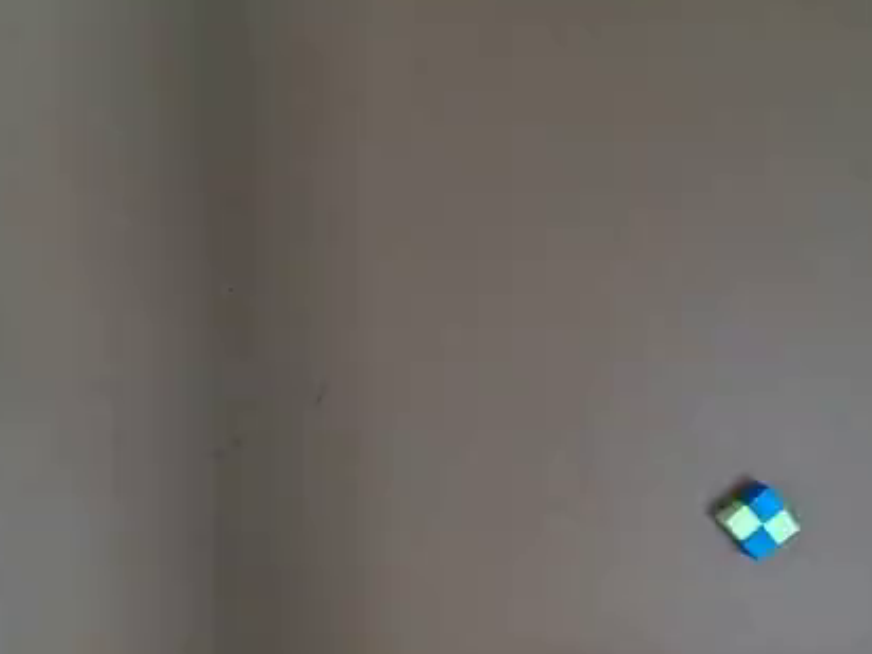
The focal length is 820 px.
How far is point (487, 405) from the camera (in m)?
0.61
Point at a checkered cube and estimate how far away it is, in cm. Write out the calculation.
Position in the image: (756, 515)
Edges: (735, 494), (780, 545)
Apparent size = √((780 - 735)² + (545 - 494)²) = 68 px
Actual size ≈ 4.8 cm
Distance from the camera = focal length · actual size / apparent size = 820 · 4.8 / 68 = 57.9 cm
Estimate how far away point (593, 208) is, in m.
0.59
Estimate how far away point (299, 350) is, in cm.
60.2
